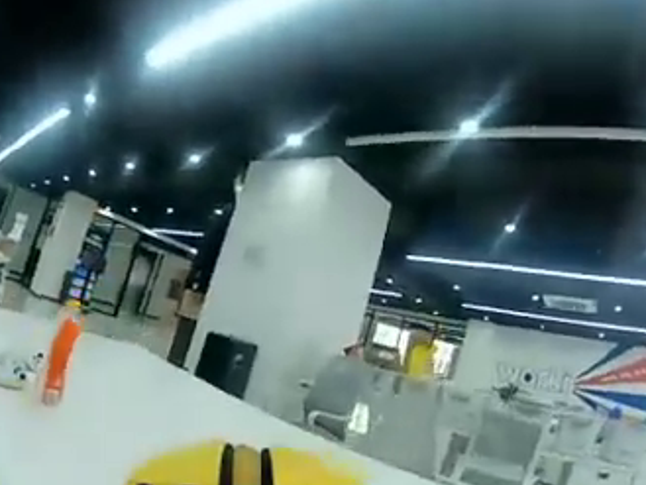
1. What's the range from the camera to the orange bottle at (59, 356)? No need to be exact.
It's roughly 0.7 m from the lens.
2. Determine the distance from the orange bottle at (59, 356) to point (554, 158). No need to be exact.
It's about 3.5 m.
3. Tell me if point (554, 158) is beyond 4 m from the camera.
Nope.
